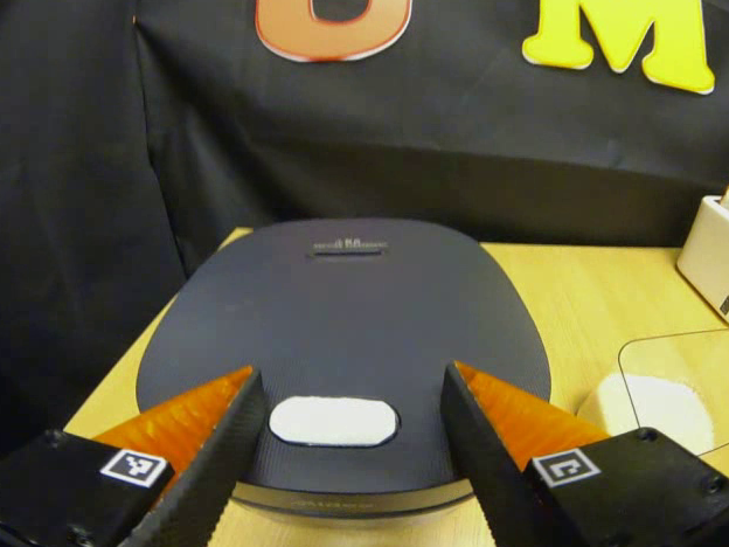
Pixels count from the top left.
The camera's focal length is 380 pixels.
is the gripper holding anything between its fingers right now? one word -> No
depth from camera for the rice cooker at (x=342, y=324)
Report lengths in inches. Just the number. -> 7.2
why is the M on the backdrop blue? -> It isn't blue, the M is yellow.
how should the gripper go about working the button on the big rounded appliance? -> closed fingertips, press down gently
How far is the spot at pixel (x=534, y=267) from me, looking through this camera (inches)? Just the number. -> 21.5
